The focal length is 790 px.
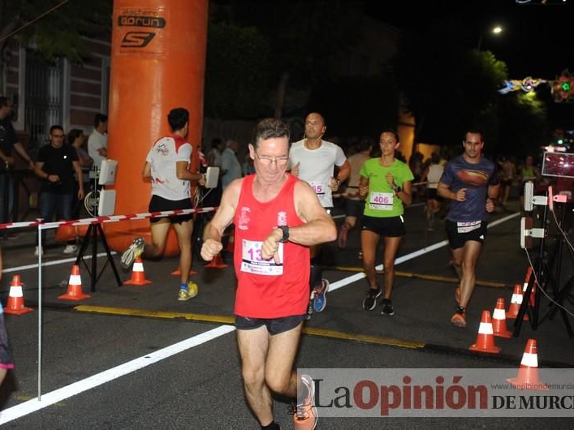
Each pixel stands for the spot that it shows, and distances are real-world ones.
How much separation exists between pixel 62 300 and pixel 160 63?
504 cm

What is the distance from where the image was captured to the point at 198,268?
1165 cm

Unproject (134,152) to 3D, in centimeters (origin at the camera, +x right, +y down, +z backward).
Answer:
(-246, -100, -1278)

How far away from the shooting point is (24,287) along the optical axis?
9741mm

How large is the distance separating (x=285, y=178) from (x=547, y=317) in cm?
540

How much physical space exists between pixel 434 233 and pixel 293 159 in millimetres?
10323

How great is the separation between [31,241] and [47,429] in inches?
358

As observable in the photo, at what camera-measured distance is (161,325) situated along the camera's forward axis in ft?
26.3

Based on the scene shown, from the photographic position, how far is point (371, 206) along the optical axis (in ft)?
30.0

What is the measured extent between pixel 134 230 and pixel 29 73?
10176 mm

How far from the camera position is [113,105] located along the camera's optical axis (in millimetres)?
13017

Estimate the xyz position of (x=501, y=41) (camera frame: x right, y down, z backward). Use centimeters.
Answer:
(1671, -1351, -6194)

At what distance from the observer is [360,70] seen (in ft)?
164

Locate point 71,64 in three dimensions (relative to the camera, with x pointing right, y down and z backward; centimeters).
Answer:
(-614, -428, -2250)

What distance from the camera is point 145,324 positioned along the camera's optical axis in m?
8.02

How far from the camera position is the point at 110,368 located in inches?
254

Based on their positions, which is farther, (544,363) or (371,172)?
(371,172)

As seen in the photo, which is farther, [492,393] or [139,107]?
[139,107]

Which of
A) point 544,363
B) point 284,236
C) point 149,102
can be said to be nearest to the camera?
point 284,236

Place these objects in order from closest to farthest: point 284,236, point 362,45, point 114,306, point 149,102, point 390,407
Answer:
point 284,236, point 390,407, point 114,306, point 149,102, point 362,45

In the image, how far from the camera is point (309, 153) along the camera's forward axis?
9.03m

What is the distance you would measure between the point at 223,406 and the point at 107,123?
398 inches

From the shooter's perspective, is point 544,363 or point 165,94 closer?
point 544,363
